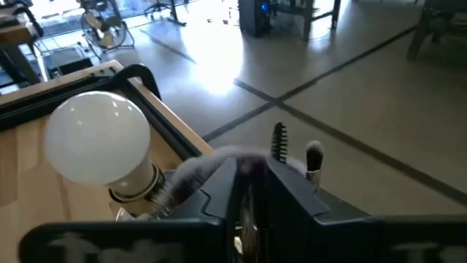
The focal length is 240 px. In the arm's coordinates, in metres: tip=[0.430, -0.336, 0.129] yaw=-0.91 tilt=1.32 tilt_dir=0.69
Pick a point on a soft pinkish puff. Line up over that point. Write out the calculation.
Soft pinkish puff: at (201, 169)
Spot straight below the gripper: (255, 170)
Offset right in the picture ≈ -0.025 m
Offset up in the picture ≈ 0.004 m
Picture right, in the arm's axes = (cos(yaw), sin(yaw)) = (cos(-0.91), sin(-0.91)) = (0.614, -0.790)
Picture up, in the arm's axes = (-sin(yaw), cos(yaw)) = (0.790, 0.614)
Move = offset right × picture right + offset up × picture up = -0.025 × (0.614, -0.790) + 0.004 × (0.790, 0.614) = (-0.012, 0.022) m
New position = tip + move = (0.430, -0.336) + (-0.012, 0.022) = (0.418, -0.314) m
Distance to move = √((-0.012)² + 0.022²) = 0.025 m
Lined up before the move (within 0.02 m)? 0.025 ≥ 0.02, so no
